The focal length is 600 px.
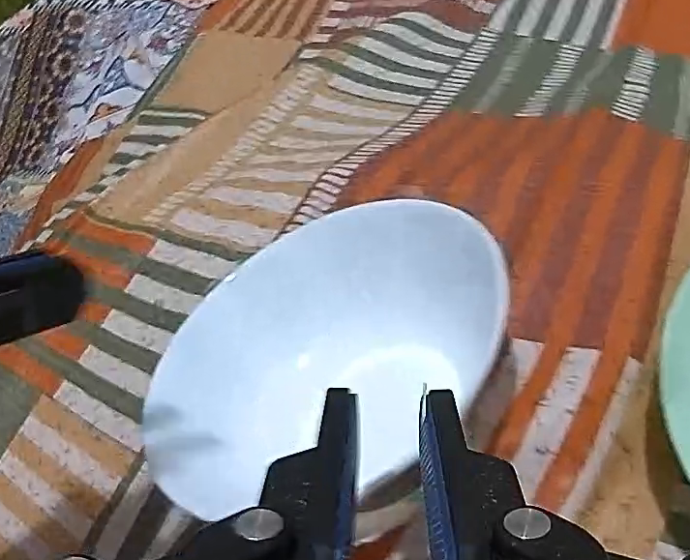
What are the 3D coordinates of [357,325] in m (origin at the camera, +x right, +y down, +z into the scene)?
(0.004, 0.015, 0.197)

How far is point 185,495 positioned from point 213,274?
6.30 inches

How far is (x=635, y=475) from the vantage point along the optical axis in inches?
7.46

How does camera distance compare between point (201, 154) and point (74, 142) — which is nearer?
point (201, 154)

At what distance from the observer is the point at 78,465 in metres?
0.26

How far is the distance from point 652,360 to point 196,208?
0.847ft

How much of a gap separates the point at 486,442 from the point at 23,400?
0.808ft

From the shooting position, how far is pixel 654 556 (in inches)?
6.69

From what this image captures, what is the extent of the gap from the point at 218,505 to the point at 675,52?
1.457 feet

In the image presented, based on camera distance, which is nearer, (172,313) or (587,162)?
(587,162)

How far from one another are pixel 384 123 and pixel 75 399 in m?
0.26

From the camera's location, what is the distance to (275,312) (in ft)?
0.67

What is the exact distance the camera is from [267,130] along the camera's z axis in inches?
16.19

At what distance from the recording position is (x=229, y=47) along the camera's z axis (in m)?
0.57

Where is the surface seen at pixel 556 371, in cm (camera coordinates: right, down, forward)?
(7.7, 3.4, 20.6)

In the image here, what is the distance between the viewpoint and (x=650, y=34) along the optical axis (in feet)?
1.36

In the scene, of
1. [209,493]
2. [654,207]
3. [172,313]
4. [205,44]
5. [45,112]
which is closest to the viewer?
[209,493]

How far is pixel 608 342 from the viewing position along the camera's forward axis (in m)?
0.21

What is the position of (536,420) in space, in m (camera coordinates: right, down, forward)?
(0.066, 0.049, 0.196)

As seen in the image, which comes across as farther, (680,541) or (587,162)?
(587,162)

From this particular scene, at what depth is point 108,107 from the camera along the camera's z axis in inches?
26.09

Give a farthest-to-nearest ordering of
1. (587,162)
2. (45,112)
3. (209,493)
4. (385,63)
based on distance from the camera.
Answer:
1. (45,112)
2. (385,63)
3. (587,162)
4. (209,493)

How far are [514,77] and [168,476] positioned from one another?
362 mm
